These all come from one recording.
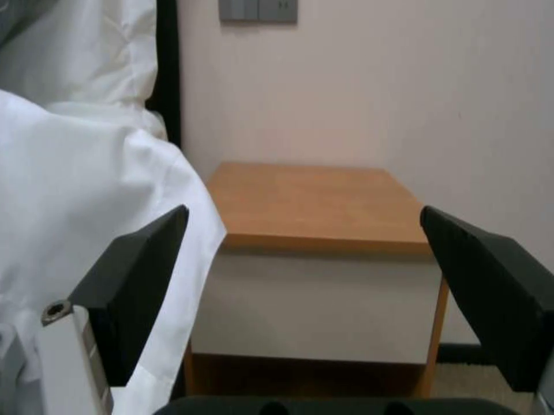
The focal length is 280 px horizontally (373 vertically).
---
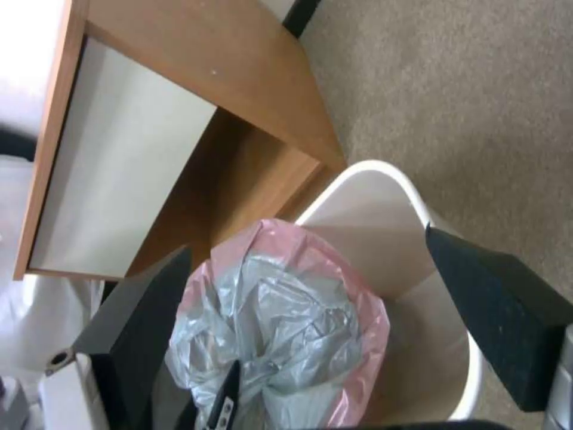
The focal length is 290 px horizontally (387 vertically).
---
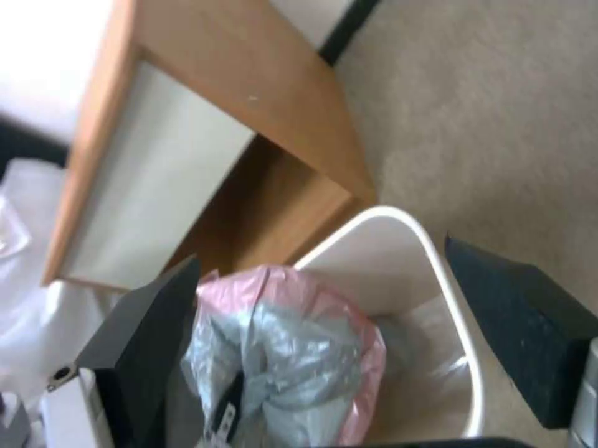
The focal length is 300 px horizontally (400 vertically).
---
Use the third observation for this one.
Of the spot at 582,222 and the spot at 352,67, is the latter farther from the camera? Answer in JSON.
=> {"answer": true}
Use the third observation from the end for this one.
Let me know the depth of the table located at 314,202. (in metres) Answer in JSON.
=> {"answer_m": 0.471}
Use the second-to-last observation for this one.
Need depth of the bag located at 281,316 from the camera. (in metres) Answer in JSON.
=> {"answer_m": 0.247}
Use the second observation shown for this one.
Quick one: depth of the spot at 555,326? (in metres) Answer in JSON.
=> {"answer_m": 0.069}
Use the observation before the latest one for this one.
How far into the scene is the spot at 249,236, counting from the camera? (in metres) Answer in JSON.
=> {"answer_m": 0.267}
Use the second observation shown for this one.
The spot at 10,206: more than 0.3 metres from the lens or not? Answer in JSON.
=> {"answer": true}
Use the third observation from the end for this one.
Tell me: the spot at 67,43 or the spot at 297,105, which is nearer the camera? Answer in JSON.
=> {"answer": "spot at 67,43"}
